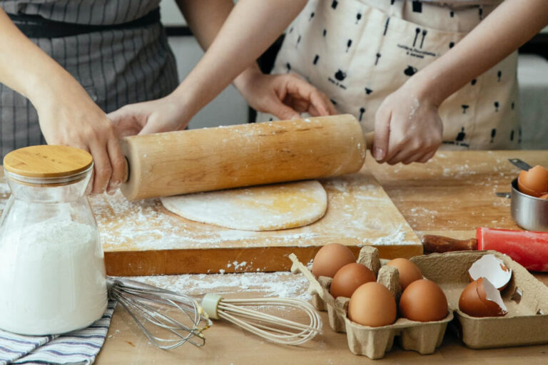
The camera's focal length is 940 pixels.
From this photo, how wide is the rolling pin at <242, 155>? Answer in millimeters.
=> About 73mm.
The wooden lid at <47, 161> and the flattened dough at <255, 206>: which is the larger item?
=> The flattened dough.
Find the depth of the rolling pin at <242, 155>. Answer in millimeters.
=> About 1135mm.
